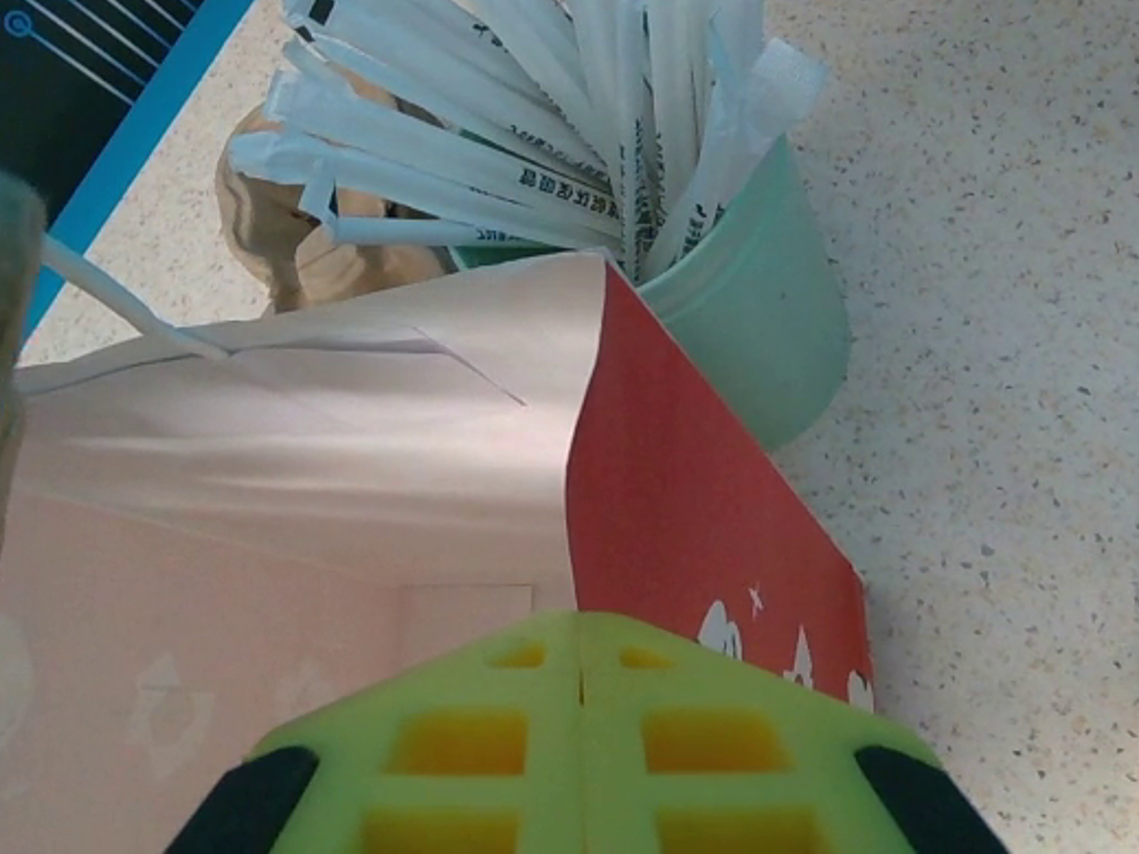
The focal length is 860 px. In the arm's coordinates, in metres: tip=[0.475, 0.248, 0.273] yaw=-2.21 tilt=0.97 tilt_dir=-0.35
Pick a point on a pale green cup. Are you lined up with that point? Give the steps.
Pale green cup: pixel (753, 306)
Spot straight below the gripper: (862, 721)
Offset right in the image ≈ -0.003 m
Offset up in the image ≈ 0.113 m
Image right, in the arm's axes = (cos(yaw), sin(yaw)) = (cos(-2.21), sin(-2.21)) = (-0.597, -0.803)
Image up, in the arm's axes = (-sin(yaw), cos(yaw)) = (0.803, -0.597)
Move = offset right * image right + offset up * image up = -0.003 * (-0.597, -0.803) + 0.113 * (0.803, -0.597) = (0.093, -0.065) m
New position = tip + move = (0.475, 0.248) + (0.093, -0.065) = (0.568, 0.183) m
Length of the move = sqrt(0.093^2 + (-0.065)^2) = 0.113 m
Lined up (within 0.02 m)? 0.113 >= 0.02, so no
